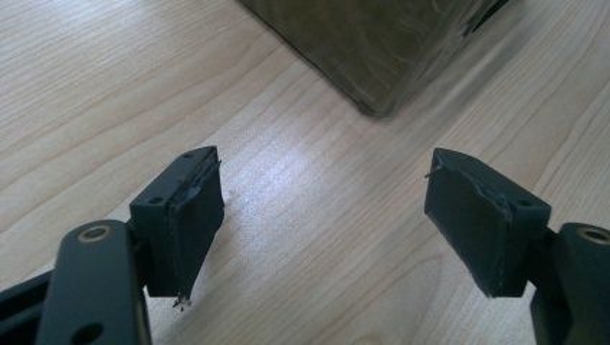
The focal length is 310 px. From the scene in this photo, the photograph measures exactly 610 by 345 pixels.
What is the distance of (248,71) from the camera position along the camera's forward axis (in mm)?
143

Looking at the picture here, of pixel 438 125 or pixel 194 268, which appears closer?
pixel 194 268

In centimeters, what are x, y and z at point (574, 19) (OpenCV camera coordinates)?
(16.0, -9.1, 18.4)

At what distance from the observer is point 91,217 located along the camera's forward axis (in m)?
0.112

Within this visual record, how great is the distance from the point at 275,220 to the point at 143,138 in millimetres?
63

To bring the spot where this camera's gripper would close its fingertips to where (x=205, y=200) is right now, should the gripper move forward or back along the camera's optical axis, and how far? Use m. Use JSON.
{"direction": "back", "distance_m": 0.022}

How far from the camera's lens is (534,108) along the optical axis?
0.155m

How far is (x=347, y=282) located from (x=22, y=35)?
173 mm

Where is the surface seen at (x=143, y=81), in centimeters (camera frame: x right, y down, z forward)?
(-7.0, -4.0, 13.5)

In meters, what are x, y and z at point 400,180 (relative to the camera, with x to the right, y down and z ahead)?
(0.040, 0.003, 0.132)

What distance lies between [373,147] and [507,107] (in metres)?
0.075

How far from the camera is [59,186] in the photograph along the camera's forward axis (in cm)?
11.5

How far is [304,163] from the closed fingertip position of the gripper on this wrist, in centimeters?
2.2

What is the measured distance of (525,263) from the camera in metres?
0.069

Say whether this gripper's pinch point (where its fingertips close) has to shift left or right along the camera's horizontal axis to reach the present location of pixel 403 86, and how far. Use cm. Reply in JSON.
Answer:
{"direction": "right", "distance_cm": 3.5}

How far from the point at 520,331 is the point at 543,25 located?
168mm

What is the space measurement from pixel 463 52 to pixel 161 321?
0.601 feet

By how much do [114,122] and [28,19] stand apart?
6.8 centimetres

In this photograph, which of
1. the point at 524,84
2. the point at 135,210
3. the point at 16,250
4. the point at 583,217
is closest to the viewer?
the point at 135,210

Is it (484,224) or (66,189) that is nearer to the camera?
(484,224)

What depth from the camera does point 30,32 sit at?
13.7 centimetres

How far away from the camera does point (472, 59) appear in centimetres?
16.2

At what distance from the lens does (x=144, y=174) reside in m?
0.120

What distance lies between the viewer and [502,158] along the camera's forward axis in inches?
5.58

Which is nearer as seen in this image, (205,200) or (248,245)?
(205,200)

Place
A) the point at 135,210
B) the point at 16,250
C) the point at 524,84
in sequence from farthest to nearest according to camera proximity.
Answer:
1. the point at 524,84
2. the point at 16,250
3. the point at 135,210

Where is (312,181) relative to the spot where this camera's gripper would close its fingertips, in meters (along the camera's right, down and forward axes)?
(-0.002, 0.008, 0.019)
